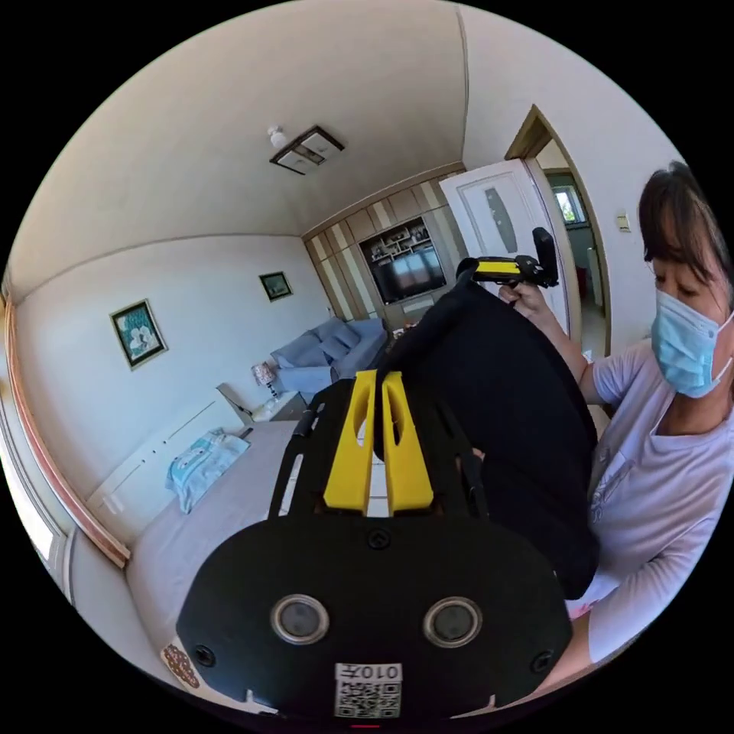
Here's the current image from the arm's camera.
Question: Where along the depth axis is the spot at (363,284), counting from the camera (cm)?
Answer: The camera is 371.4 centimetres from the spot at (363,284).

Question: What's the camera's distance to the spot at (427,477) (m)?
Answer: Estimated at 0.066 metres.

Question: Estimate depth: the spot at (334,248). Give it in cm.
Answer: I'd say 351.4 centimetres.

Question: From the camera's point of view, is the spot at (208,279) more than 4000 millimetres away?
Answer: no

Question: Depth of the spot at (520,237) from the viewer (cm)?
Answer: Approximately 138.3 centimetres.

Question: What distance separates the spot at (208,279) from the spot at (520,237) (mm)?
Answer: Somewhere around 3315 millimetres.

